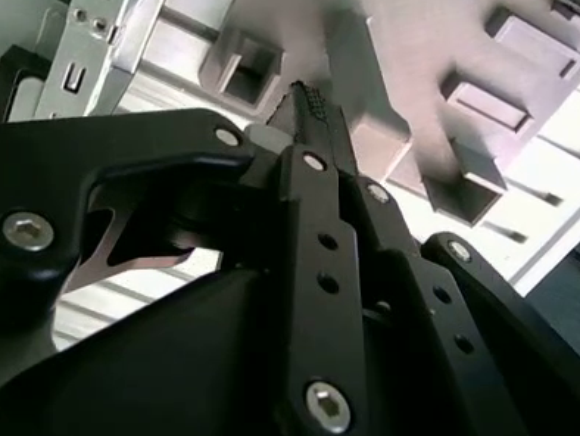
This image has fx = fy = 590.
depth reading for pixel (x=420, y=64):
0.361 metres.
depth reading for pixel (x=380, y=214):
0.123 metres.
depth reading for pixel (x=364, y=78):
0.267 metres.
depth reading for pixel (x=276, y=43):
0.354 metres.
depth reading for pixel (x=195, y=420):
0.068 metres.
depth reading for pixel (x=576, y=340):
1.720 metres.
